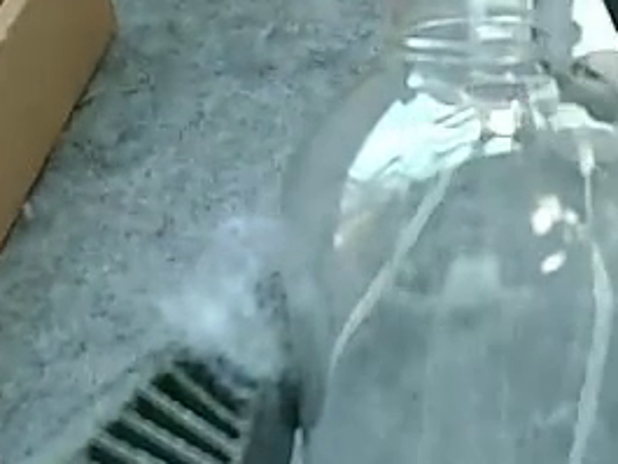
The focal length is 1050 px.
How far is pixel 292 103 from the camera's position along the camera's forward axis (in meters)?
0.264

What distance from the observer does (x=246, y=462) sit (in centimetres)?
10.1

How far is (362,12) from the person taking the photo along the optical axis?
0.278 metres

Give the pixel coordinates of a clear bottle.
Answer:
(481,255)

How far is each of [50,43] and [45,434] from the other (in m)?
0.091

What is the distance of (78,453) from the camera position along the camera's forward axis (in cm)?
9.7

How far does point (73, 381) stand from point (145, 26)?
0.340ft

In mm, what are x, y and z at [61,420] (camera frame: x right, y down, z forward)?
(-51, 39, 227)

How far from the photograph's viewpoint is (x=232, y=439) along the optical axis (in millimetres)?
102

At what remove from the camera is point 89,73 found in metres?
0.275

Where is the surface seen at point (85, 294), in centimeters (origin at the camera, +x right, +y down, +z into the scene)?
(-5.0, 1.4, 24.3)

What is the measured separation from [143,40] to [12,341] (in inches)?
3.53

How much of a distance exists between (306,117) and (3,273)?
0.262ft

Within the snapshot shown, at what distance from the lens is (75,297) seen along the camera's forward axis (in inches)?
9.58

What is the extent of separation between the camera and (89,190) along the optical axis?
10.20 inches

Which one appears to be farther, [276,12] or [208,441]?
[276,12]
